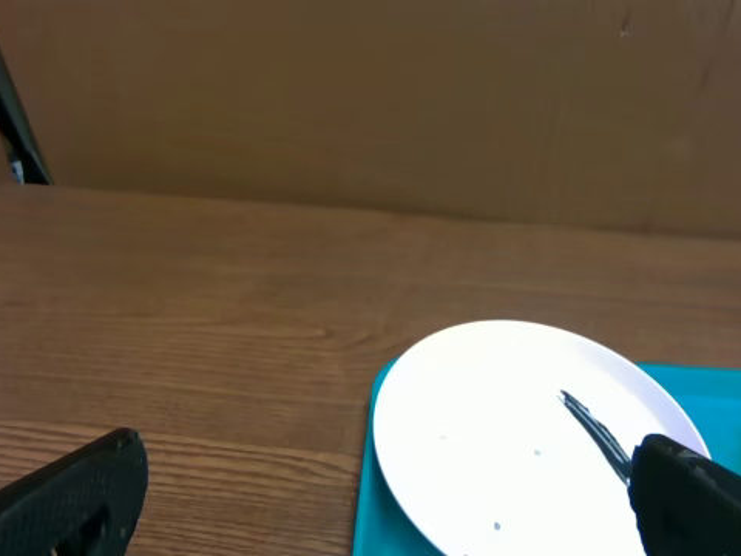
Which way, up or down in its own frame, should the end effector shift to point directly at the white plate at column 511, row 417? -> To aim directly at the white plate at column 511, row 417, the end effector must shift, in its own frame, down.
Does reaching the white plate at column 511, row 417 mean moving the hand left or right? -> To center on the white plate at column 511, row 417, the arm must translate right.
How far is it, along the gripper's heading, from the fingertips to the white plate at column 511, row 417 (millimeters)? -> Along the tool axis, the white plate at column 511, row 417 sits beyond the tool tip by 177mm.
